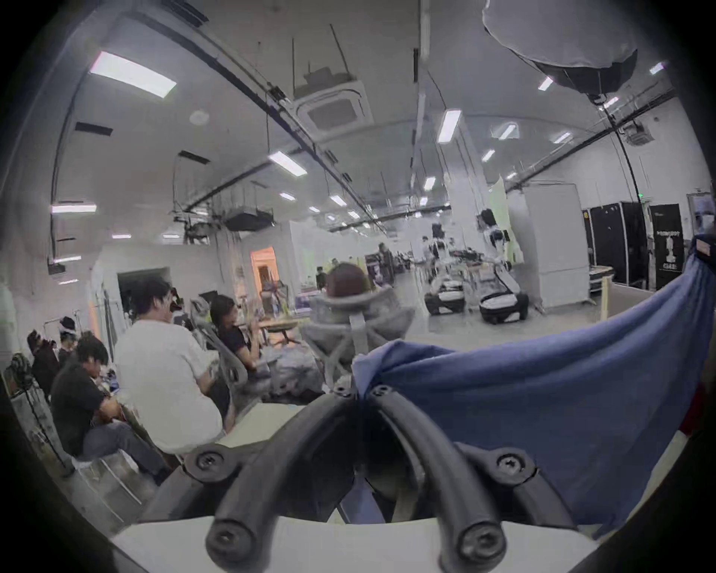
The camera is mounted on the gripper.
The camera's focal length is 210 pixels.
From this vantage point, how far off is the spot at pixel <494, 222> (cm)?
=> 240.6cm or so.
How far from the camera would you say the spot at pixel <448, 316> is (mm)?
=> It's about 3304mm away.
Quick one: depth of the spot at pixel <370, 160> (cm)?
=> Roughly 620.7cm from the viewpoint.
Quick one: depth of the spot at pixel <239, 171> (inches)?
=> Close to 173.8in.
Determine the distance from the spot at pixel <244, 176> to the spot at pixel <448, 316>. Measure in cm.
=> Roughly 518.4cm.
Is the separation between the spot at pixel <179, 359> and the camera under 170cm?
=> yes
